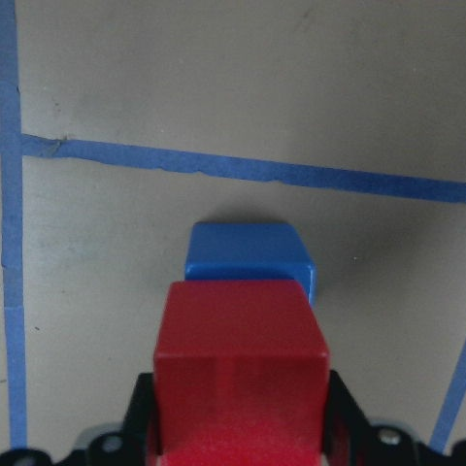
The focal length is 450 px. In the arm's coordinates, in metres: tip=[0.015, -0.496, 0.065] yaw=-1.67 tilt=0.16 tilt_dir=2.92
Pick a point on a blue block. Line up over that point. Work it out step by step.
Blue block: at (225, 251)
Going straight down, the gripper lands at: (236, 396)
Error right in the picture: about -0.002 m
Error up in the picture: about 0.044 m
Picture right, in the arm's axes = (cos(yaw), sin(yaw)) = (cos(-1.67), sin(-1.67)) = (-0.099, -0.995)
Picture up, in the arm's axes = (-sin(yaw), cos(yaw)) = (0.995, -0.099)
Move = error right * picture right + error up * picture up = -0.002 * (-0.099, -0.995) + 0.044 * (0.995, -0.099) = (0.044, -0.002) m
Target = tip + move = (0.015, -0.496) + (0.044, -0.002) = (0.059, -0.498) m
Length of the move = sqrt(0.044^2 + (-0.002)^2) = 0.044 m
Lined up already (within 0.02 m)? 0.044 >= 0.02, so no
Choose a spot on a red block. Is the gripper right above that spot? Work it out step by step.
Red block: at (241, 358)
Going straight down, the gripper lands at: (236, 396)
Error right in the picture: about 0.001 m
Error up in the picture: about 0.031 m
Picture right, in the arm's axes = (cos(yaw), sin(yaw)) = (cos(-1.67), sin(-1.67)) = (-0.099, -0.995)
Picture up, in the arm's axes = (-sin(yaw), cos(yaw)) = (0.995, -0.099)
Move = error right * picture right + error up * picture up = 0.001 * (-0.099, -0.995) + 0.031 * (0.995, -0.099) = (0.031, -0.004) m
Target = tip + move = (0.015, -0.496) + (0.031, -0.004) = (0.046, -0.500) m
Length of the move = sqrt(0.031^2 + (-0.004)^2) = 0.031 m
Lined up (within 0.02 m)? 0.031 >= 0.02, so no
